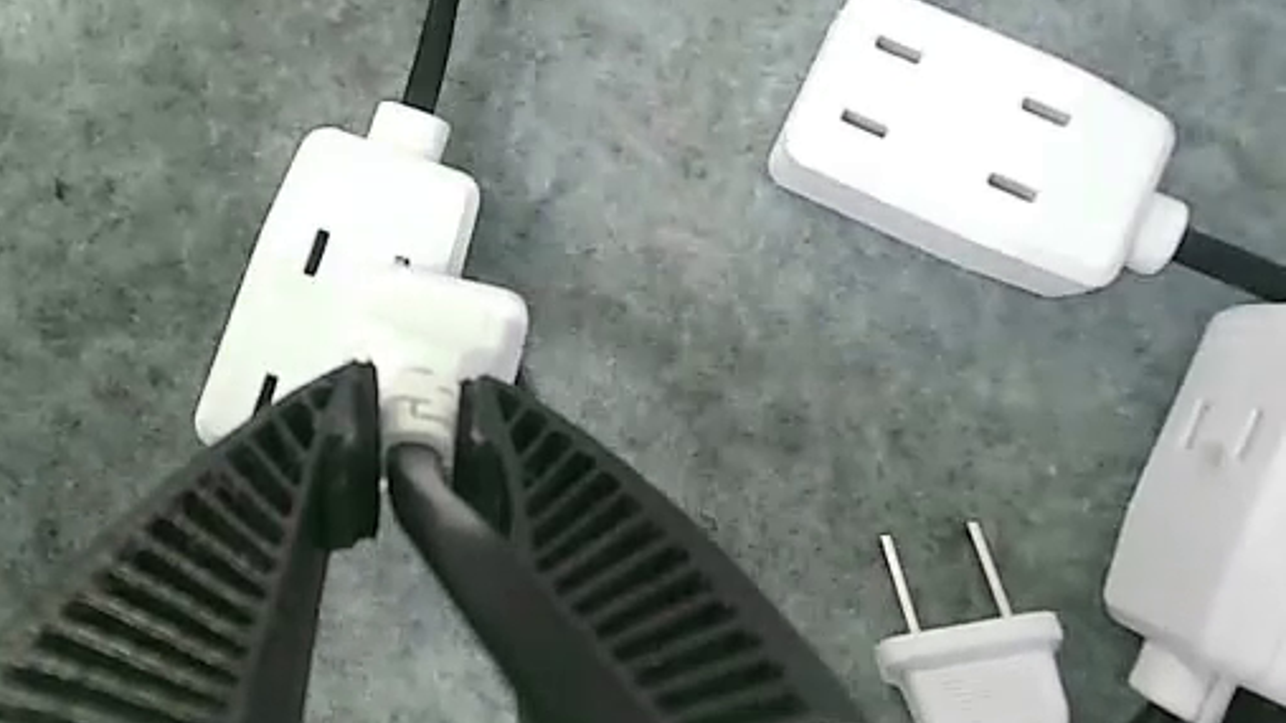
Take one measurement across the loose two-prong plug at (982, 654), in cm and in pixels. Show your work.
True span ~ 2.3 cm
Edge pixels: (879, 665), (1055, 647)
Apparent span = sqrt((1055 - 879)**2 + (665 - 647)**2) = 177 px
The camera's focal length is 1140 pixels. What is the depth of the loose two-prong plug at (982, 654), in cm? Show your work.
Depth = focal length * true span / apparent span = 1140 * 2.3 / 177 = 14.8 cm
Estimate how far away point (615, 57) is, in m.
0.187
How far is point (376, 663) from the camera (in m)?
0.173
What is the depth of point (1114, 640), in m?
0.165
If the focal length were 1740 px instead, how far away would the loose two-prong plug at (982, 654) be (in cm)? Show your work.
Depth = focal length * true span / apparent span = 1740 * 2.3 / 177 = 22.6 cm
